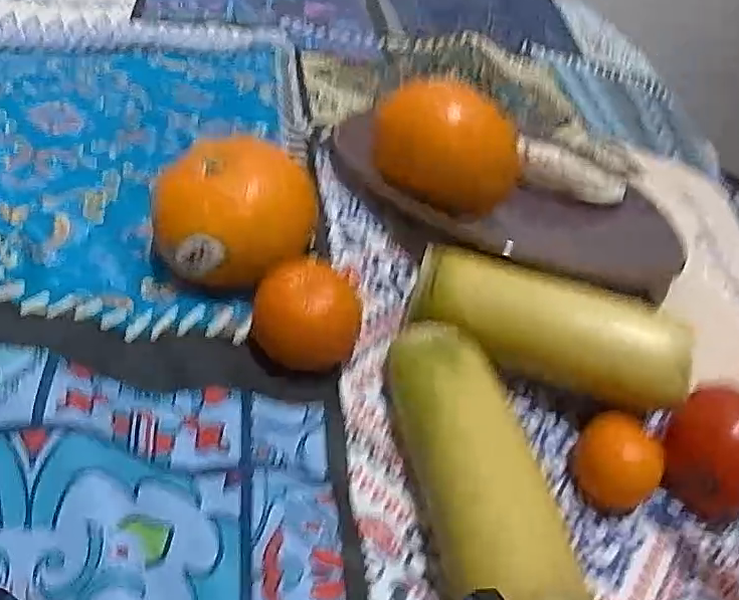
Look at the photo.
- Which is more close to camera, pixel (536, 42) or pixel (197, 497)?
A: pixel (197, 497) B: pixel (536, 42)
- A: pixel (197, 497)
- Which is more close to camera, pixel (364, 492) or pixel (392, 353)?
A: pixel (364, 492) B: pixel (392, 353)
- A: pixel (364, 492)
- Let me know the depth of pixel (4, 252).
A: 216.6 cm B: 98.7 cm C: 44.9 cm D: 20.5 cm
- D: 20.5 cm
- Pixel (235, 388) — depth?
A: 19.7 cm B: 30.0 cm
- A: 19.7 cm
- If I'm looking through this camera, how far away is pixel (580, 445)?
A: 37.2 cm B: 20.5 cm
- B: 20.5 cm
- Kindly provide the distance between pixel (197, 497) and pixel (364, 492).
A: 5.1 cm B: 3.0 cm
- A: 5.1 cm
